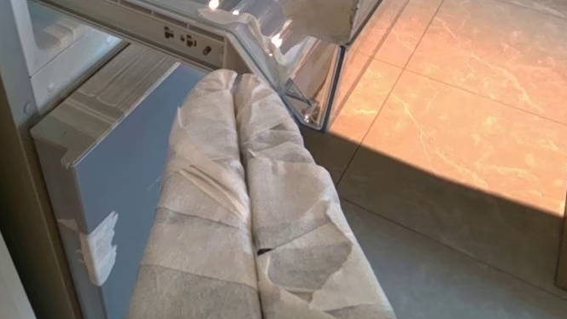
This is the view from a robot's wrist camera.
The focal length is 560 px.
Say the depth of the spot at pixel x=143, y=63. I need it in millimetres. 509 mm.
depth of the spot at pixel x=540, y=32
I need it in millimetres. 2050 mm.
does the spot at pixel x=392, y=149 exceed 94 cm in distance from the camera Yes.
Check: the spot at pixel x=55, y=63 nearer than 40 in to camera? Yes.
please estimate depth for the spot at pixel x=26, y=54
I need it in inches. 16 in.
